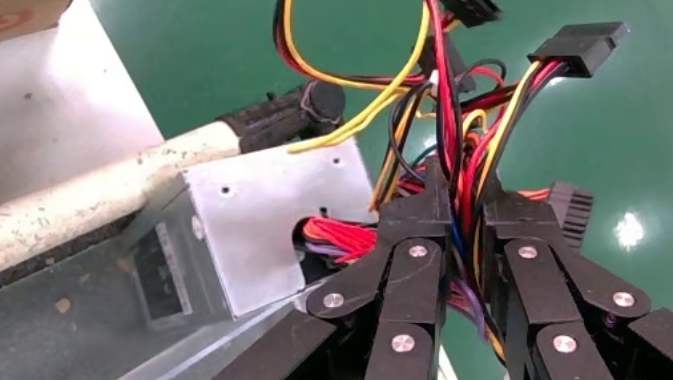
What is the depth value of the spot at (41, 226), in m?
Close to 0.299 m.
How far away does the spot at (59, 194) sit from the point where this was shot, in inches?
Looks like 11.9 in.
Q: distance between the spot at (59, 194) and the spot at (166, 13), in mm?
It's about 1153 mm.
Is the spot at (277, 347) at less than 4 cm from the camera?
no
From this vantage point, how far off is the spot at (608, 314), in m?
Maybe 0.093 m.
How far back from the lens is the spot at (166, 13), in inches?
Approximately 53.4 in.
